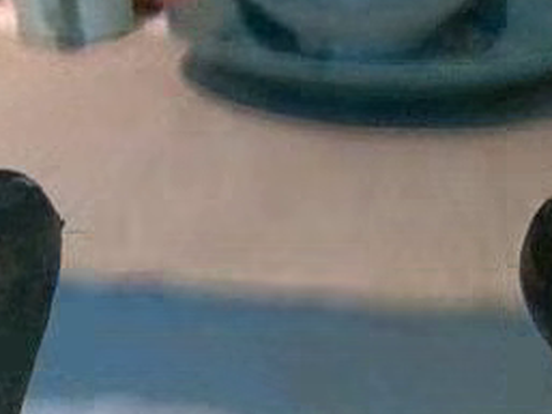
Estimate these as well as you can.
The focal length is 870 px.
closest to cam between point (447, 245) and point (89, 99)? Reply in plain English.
Point (447, 245) is nearer.
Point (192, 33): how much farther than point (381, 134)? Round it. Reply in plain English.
0.08 meters.
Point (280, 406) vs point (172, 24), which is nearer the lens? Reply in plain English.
Going with point (280, 406).
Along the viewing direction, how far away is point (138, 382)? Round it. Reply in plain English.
Around 0.34 meters.
